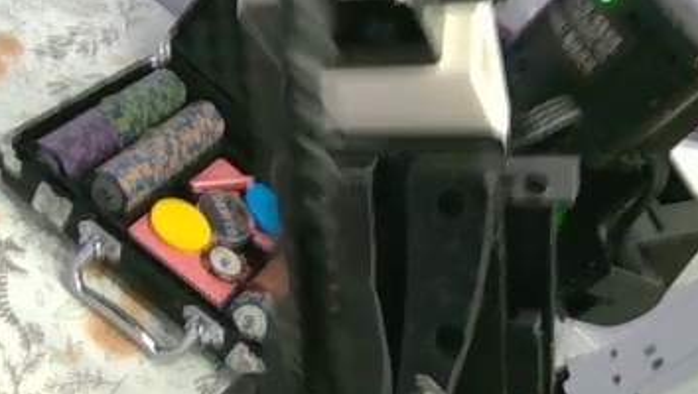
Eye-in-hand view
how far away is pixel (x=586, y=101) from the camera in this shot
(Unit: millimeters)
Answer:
279 mm
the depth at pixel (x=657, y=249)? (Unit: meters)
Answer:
0.337 m
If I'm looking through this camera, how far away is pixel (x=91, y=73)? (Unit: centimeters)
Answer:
77.2 cm
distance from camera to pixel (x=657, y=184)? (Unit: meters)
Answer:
0.315 m
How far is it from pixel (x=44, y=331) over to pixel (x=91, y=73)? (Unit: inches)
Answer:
11.4 in
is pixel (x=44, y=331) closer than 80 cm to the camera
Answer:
yes
